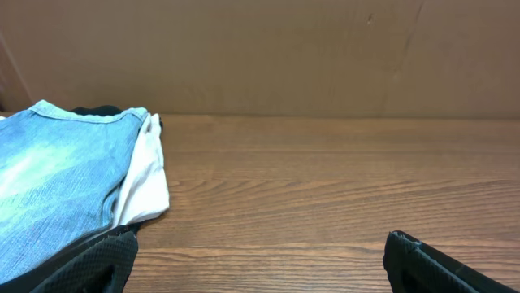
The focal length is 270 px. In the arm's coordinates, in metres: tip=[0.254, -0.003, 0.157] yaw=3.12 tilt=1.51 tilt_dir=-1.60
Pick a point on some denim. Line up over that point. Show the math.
Denim: at (66, 150)
Going straight down, the gripper lands: below the image
Error right in the image ~ -0.282 m
Error up in the image ~ 0.273 m
Image right, in the arm's axes = (cos(yaw), sin(yaw)) = (cos(3.12), sin(3.12)) = (-1.000, 0.022)
Image up, in the arm's axes = (-sin(yaw), cos(yaw)) = (-0.022, -1.000)
Move = error right * image right + error up * image up = -0.282 * (-1.000, 0.022) + 0.273 * (-0.022, -1.000) = (0.276, -0.279) m
Goal = tip + move = (0.254, -0.003) + (0.276, -0.279) = (0.530, -0.282) m
Distance to move = sqrt(0.276**2 + (-0.279)**2) = 0.392 m
Lined up to begin with (within 0.02 m)? 0.392 >= 0.02, so no
